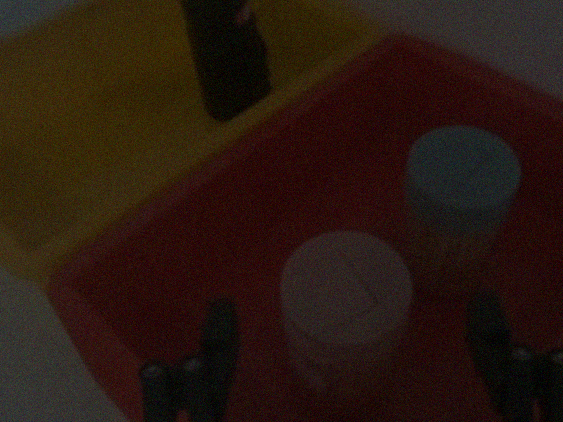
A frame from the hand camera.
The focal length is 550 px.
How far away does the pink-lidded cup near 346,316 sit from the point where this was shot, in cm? 19.8 cm.
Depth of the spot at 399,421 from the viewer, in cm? 25.6 cm.
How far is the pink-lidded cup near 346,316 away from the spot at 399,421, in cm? 9.0 cm.
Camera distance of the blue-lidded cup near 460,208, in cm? 22.4 cm.
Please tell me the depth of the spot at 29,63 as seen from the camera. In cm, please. 36.7 cm.
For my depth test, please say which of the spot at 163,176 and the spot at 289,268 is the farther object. The spot at 163,176.
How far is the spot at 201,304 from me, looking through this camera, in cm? 30.0 cm.
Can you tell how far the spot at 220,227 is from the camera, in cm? 29.1 cm.
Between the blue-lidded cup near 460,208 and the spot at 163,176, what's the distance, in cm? 13.8 cm.
